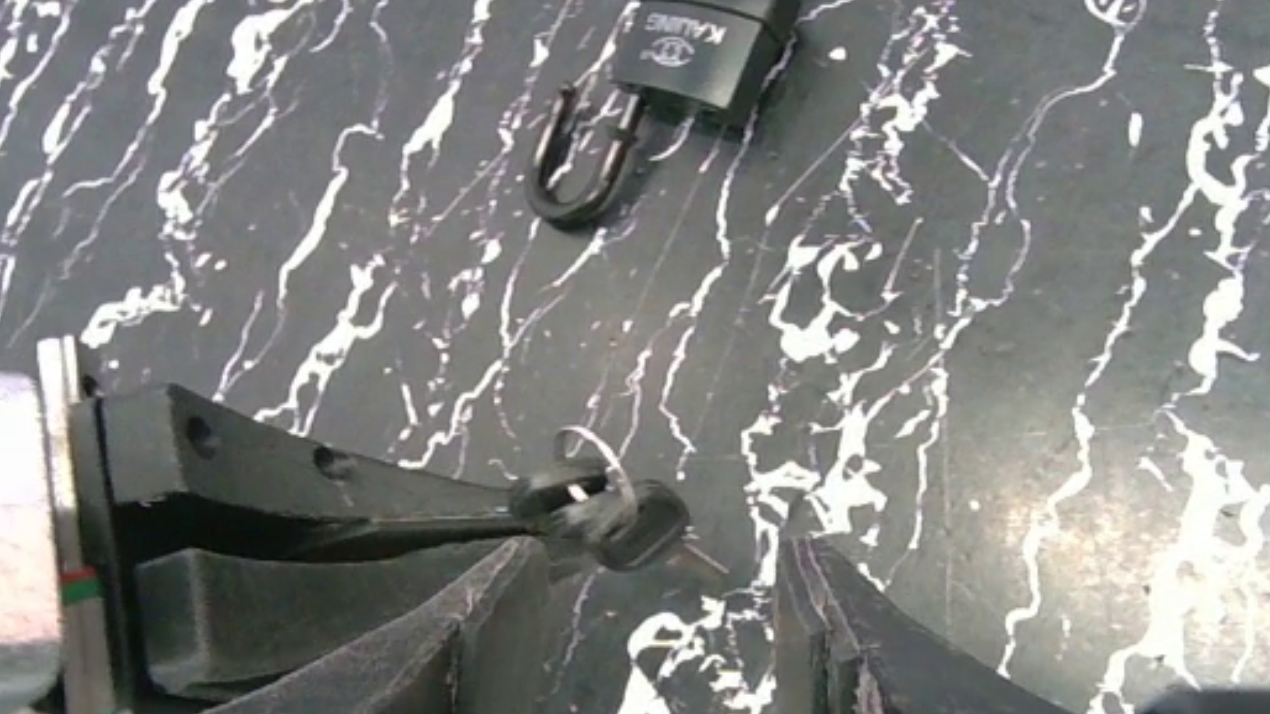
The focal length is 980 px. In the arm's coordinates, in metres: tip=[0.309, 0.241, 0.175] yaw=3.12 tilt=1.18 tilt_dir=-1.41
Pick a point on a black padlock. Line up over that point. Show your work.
Black padlock: pixel (712, 28)
Going straight down, the gripper lands at: (883, 626)
Error right in the picture ~ -0.038 m
Error up in the picture ~ 0.194 m
Picture right, in the arm's axes = (cos(yaw), sin(yaw)) = (cos(3.12), sin(3.12)) = (-1.000, 0.022)
Picture up, in the arm's axes = (-sin(yaw), cos(yaw)) = (-0.022, -1.000)
Move = error right * picture right + error up * picture up = -0.038 * (-1.000, 0.022) + 0.194 * (-0.022, -1.000) = (0.034, -0.195) m
Goal = tip + move = (0.309, 0.241) + (0.034, -0.195) = (0.343, 0.046) m
Length of the move = sqrt(0.034**2 + (-0.195)**2) = 0.198 m
Lined up before the move (within 0.02 m)? 0.198 >= 0.02, so no
